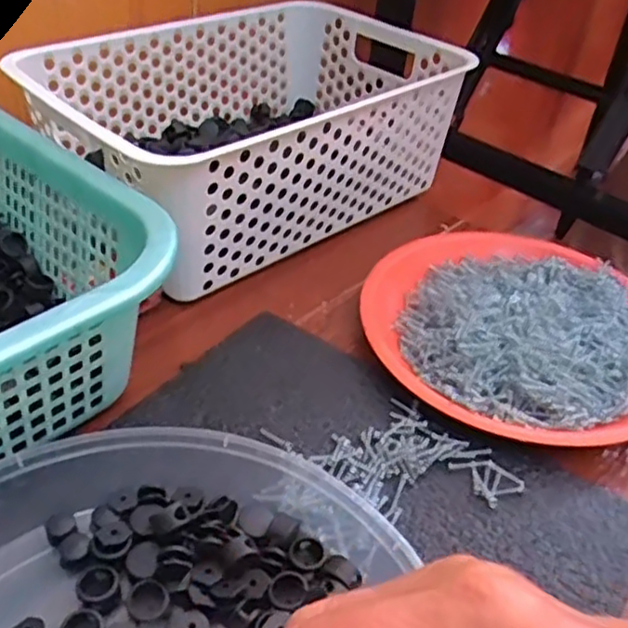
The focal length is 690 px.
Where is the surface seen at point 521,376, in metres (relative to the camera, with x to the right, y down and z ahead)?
(0.113, 0.034, 0.374)

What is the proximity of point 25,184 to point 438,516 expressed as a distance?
0.30 metres

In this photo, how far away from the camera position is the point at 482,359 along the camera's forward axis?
381 millimetres

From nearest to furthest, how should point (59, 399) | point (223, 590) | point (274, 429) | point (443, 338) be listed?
1. point (223, 590)
2. point (59, 399)
3. point (274, 429)
4. point (443, 338)

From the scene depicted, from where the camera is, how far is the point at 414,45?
0.55 meters

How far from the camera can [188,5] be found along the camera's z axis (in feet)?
2.04

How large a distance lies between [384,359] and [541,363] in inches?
3.40

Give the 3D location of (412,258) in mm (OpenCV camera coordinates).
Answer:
(68, -38, 473)

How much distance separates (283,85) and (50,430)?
0.42m

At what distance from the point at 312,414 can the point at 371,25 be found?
1.172 ft

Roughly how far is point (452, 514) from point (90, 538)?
16.8cm

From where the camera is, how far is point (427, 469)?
13.75 inches

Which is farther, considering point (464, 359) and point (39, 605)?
point (464, 359)

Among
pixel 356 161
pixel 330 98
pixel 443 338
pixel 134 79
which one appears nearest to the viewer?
pixel 443 338

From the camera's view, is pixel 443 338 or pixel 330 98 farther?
pixel 330 98

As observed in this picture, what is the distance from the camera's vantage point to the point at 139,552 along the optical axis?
0.972 ft

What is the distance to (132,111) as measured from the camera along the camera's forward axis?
55.1 cm

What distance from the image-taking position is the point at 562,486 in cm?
34.7

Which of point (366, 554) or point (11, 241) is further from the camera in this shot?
point (11, 241)

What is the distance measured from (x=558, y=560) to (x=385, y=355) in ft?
0.46

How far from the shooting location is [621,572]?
0.31 m

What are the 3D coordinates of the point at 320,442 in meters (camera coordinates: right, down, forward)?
(0.004, 0.068, 0.361)

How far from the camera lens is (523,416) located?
0.36 meters
